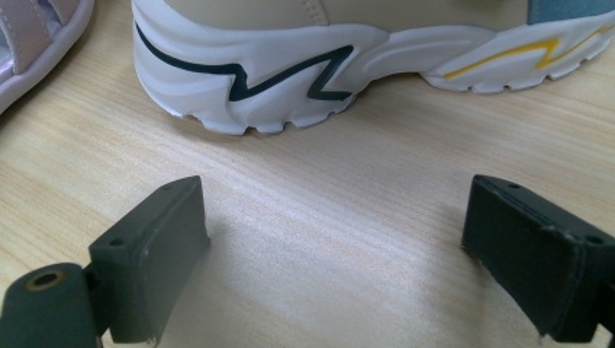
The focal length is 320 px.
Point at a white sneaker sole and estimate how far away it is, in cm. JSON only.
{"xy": [261, 79], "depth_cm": 10.2}
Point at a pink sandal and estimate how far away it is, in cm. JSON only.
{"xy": [44, 25], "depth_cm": 12.6}
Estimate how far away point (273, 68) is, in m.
0.100
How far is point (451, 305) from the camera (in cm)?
9.1
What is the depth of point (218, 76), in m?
0.100
